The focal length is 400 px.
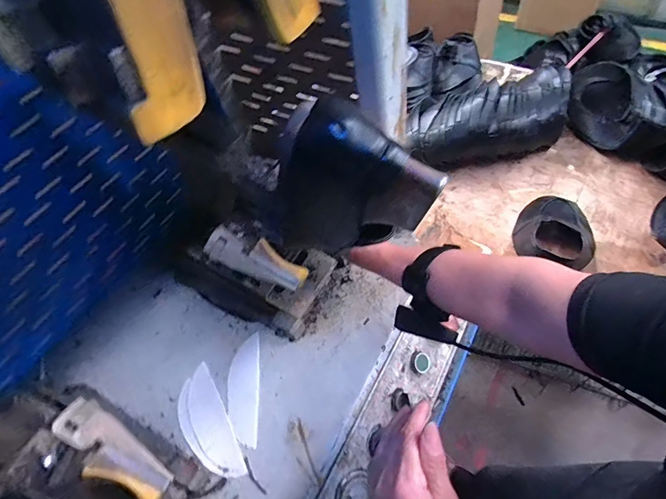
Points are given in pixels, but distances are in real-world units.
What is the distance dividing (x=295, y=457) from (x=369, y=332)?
18.6 cm

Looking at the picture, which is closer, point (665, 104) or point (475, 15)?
point (665, 104)

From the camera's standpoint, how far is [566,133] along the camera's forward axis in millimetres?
1008

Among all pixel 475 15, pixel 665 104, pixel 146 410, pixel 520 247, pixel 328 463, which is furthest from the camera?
pixel 475 15

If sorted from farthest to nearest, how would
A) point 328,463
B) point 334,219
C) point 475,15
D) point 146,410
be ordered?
1. point 475,15
2. point 146,410
3. point 328,463
4. point 334,219

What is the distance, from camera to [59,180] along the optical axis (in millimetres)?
573

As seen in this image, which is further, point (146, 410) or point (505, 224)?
point (505, 224)

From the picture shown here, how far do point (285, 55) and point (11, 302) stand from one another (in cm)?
50.3

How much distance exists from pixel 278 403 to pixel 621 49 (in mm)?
1824

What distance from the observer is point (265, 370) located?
0.571m

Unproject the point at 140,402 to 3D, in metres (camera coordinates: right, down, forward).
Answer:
(-0.261, 0.210, 0.574)

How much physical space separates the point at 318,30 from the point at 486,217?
0.589 metres

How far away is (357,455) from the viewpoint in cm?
51.4

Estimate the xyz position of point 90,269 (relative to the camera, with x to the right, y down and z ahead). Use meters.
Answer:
(-0.367, 0.031, 0.647)

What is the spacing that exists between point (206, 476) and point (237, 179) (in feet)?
1.199

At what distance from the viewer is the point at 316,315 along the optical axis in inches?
24.02

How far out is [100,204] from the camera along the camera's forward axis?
62.9 cm

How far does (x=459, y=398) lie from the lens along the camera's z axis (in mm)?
1272

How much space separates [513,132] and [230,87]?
2.130 feet

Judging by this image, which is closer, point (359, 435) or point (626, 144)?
point (359, 435)

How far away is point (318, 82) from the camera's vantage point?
1.926 feet

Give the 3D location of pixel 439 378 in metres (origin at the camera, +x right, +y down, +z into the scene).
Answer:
(0.165, 0.200, 0.599)

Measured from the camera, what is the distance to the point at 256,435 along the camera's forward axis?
526 millimetres
